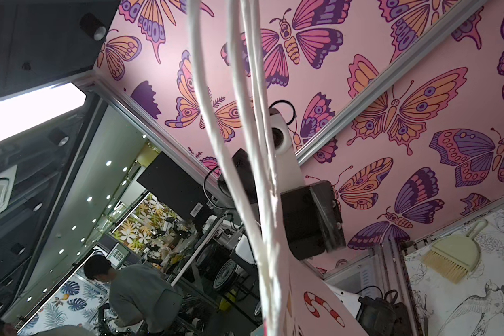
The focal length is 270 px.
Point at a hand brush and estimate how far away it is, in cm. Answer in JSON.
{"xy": [452, 256], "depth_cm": 64.6}
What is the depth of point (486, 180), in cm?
67.8
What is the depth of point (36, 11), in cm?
214.4
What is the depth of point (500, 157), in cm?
64.4
